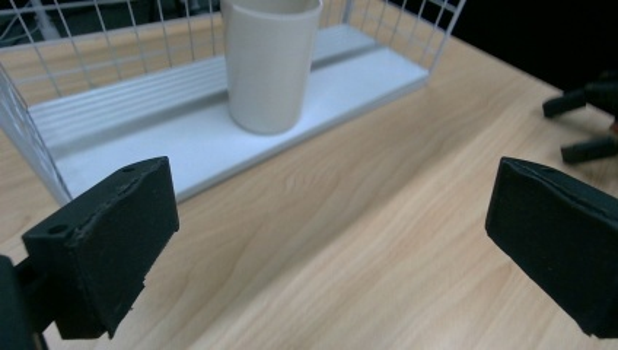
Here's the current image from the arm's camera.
How far is the spot at pixel <362, 134> from me, looking through this camera (millimetres)? Format: JSON
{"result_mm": 320}

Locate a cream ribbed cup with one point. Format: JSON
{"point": null}

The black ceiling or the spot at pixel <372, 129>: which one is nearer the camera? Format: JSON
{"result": null}

Estimate, in the real 3D scene, the distance from the plain cream cylindrical cup near <268, 61> to the spot at pixel <50, 31>. Give it in millimetres. Format: JSON
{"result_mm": 1805}

